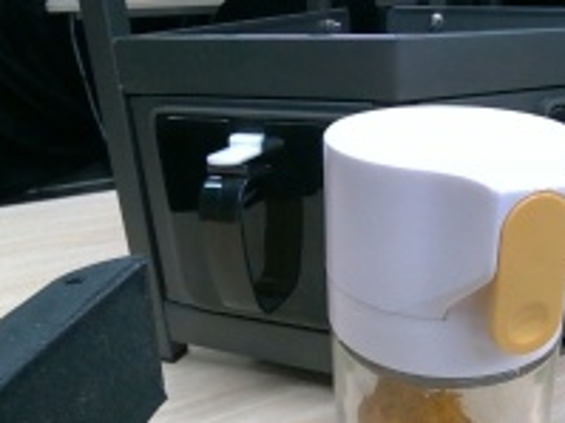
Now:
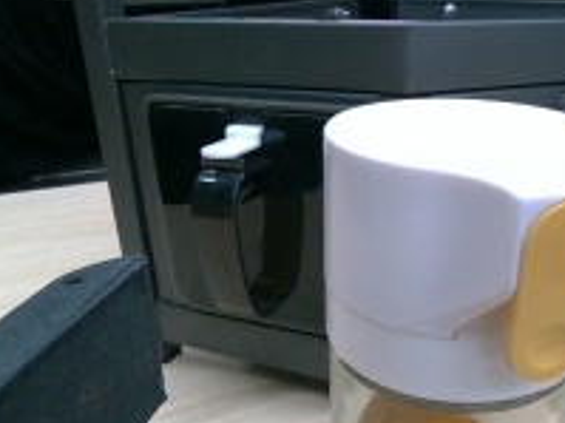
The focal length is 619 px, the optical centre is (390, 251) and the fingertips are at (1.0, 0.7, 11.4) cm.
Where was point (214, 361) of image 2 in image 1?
[220, 359]
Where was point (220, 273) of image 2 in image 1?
[226, 274]
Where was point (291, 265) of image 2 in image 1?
[292, 265]
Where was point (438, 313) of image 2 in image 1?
[429, 296]
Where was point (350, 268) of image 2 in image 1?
[350, 258]
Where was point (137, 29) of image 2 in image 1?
[143, 46]
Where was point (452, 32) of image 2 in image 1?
[439, 44]
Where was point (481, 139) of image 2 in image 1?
[467, 140]
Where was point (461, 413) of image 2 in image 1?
[453, 387]
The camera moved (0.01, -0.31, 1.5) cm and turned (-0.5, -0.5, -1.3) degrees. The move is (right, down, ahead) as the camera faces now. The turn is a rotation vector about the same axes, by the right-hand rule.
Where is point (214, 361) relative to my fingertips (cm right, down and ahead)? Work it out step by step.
Match in image 1: (220, 359)
Lens distortion: small
With the camera's turn undone = (220, 359) rotated by (0.5, 0.5, 1.3) degrees = (224, 349)
Disparity in y = 349 - 361 = -12 px
Pixels from centre = 349 - 251 = 98 px
Depth = (focal length * move down - pixels from centre * move ahead) / disparity = (619 * (-0.31) - 98 * 1.5) / (-12) = (-191.89 - 147) / (-12) = -338.89 / (-12) = 28.2 cm
Right of the camera = (x - centre x) * depth / focal length = (214 - 390) * 28.2 / 619 = -8.0 cm
Down from the camera = (y - centre y) * depth / focal length = (361 - 251) * 28.2 / 619 = 5.0 cm
From the fingertips = (right, down, depth) - fingertips = (-8.0, 5.0, 28.2) - (1.0, 0.7, 11.4) = (-9.0, 4.3, 16.8) cm
Between the fingers? no
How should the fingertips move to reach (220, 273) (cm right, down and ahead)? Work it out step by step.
Match in image 1: (226, 274)
Lens distortion: small
With the camera's turn undone = (226, 274) rotated by (0.5, 0.5, 1.3) degrees = (231, 265)
Disparity in x = 231 - 220 = 11 px
Pixels from centre = 231 - 390 = -159 px
Depth = (focal length * move right - pixels from centre * move ahead) / disparity = (619 * 0.01 - (-159) * 1.5) / 11 = (6.19 - (-238.5)) / 11 = 244.69 / 11 = 22.2 cm
Right of the camera = (x - centre x) * depth / focal length = (220 - 390) * 22.2 / 619 = -6.1 cm
Down from the camera = (y - centre y) * depth / focal length = (273 - 251) * 22.2 / 619 = 0.8 cm
From the fingertips = (right, down, depth) - fingertips = (-6.1, 0.8, 22.2) - (1.0, 0.7, 11.4) = (-7.1, 0.1, 10.8) cm
Between the fingers? no
